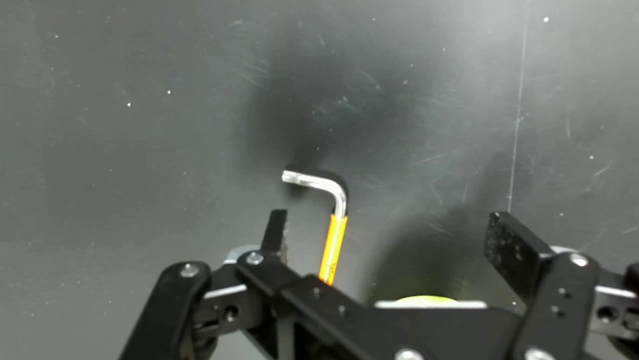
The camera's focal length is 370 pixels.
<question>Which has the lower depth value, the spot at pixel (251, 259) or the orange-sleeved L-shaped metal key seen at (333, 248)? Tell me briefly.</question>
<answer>The closer one is the spot at pixel (251, 259).</answer>
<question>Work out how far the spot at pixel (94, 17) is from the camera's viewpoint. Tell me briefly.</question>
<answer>Depth: 16.8 cm.</answer>
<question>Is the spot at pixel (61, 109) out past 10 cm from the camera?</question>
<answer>yes</answer>
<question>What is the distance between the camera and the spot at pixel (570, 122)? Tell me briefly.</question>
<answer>I'd say 16.5 cm.</answer>
